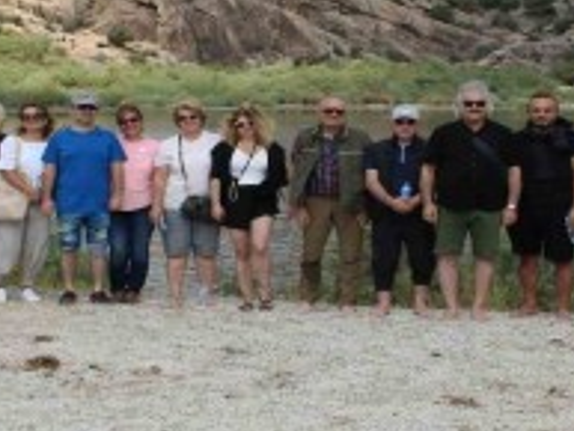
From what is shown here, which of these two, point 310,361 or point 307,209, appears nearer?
point 310,361

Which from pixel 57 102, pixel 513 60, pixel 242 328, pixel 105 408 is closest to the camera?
pixel 105 408

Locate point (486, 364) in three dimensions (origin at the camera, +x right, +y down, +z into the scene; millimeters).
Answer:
(1280, 954, 11384)

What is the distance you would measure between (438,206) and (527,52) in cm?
6586

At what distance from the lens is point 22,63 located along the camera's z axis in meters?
68.2

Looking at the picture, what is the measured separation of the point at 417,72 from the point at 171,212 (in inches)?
2308

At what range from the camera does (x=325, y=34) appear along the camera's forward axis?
259 ft

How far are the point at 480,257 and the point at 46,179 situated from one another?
3384mm

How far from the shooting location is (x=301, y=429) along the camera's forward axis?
9363mm

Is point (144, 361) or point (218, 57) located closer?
point (144, 361)

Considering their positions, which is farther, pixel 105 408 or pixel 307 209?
pixel 307 209

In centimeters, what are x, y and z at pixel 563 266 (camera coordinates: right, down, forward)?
(213, 39, 1361)

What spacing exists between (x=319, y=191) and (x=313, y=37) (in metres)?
65.1

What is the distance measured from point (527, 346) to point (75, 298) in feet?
13.0

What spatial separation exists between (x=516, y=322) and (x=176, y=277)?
270 cm

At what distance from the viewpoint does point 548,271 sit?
18.2m

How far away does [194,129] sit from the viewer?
13.7m

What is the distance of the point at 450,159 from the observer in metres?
13.1

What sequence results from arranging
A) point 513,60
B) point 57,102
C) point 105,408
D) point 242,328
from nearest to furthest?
point 105,408, point 242,328, point 57,102, point 513,60

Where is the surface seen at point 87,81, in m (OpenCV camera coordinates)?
(-7.34, -4.93, 65.01)

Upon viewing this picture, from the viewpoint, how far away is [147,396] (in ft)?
33.6

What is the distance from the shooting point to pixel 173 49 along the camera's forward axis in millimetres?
76886

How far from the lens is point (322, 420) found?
9589 mm
